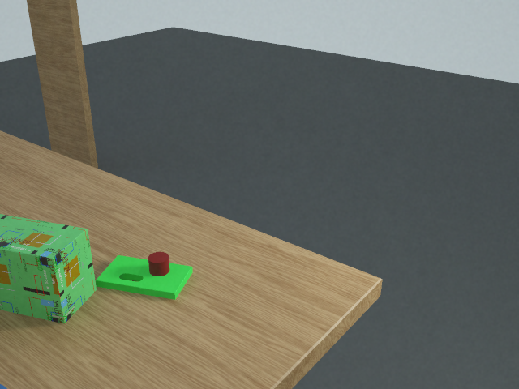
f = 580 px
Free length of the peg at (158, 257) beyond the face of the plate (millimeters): 20
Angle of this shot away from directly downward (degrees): 63
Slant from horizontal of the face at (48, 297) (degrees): 90
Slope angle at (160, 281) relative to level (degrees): 0
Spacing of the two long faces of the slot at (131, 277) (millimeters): 14
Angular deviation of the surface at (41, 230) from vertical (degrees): 90
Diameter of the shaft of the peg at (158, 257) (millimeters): 26
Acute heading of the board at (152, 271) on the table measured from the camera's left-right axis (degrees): 14
